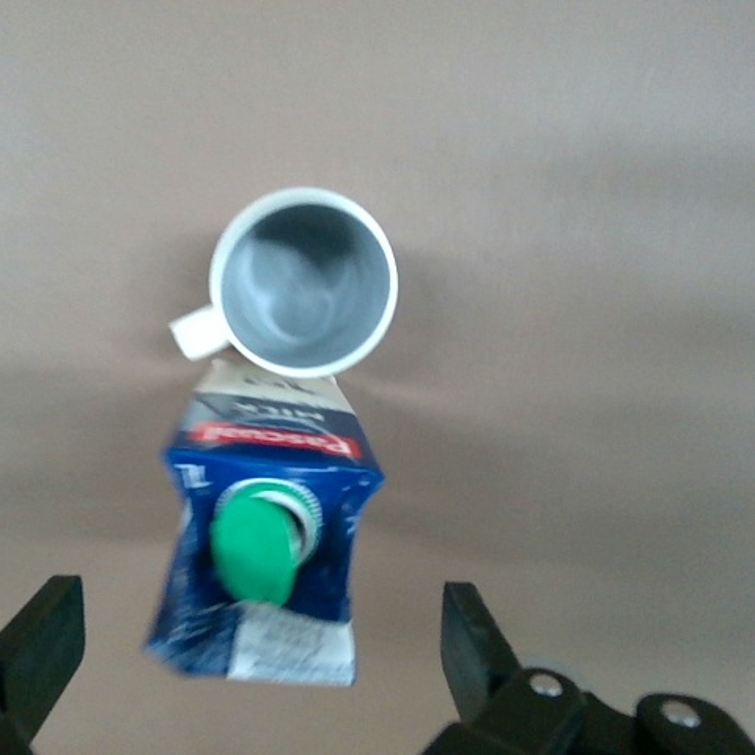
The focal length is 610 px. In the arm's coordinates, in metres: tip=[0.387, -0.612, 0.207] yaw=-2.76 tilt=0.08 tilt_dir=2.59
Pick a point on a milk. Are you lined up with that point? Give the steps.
Milk: pixel (266, 551)
Going straight down, the gripper lands at: (264, 583)
Error right in the image ≈ 0.001 m
Error up in the image ≈ 0.009 m
Image right, in the arm's axes = (cos(yaw), sin(yaw)) = (cos(-2.76), sin(-2.76)) = (-0.928, -0.372)
Image up, in the arm's axes = (-sin(yaw), cos(yaw)) = (0.372, -0.928)
Move = error right × image right + error up × image up = 0.001 × (-0.928, -0.372) + 0.009 × (0.372, -0.928) = (0.002, -0.009) m
Goal = tip + move = (0.387, -0.612) + (0.002, -0.009) = (0.389, -0.621) m
Length of the move = √(0.002² + (-0.009)²) = 0.009 m
Lined up (within 0.02 m)? 0.009 < 0.02, so yes
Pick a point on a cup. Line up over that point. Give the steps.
Cup: pixel (302, 283)
Going straight down, the gripper lands at: (264, 583)
Error right in the image ≈ 0.022 m
Error up in the image ≈ 0.090 m
Image right, in the arm's axes = (cos(yaw), sin(yaw)) = (cos(-2.76), sin(-2.76)) = (-0.928, -0.372)
Image up, in the arm's axes = (-sin(yaw), cos(yaw)) = (0.372, -0.928)
Move = error right × image right + error up × image up = 0.022 × (-0.928, -0.372) + 0.090 × (0.372, -0.928) = (0.013, -0.092) m
Goal = tip + move = (0.387, -0.612) + (0.013, -0.092) = (0.400, -0.704) m
Length of the move = √(0.013² + (-0.092)²) = 0.093 m
Lined up already (within 0.02 m)? 0.093 ≥ 0.02, so no
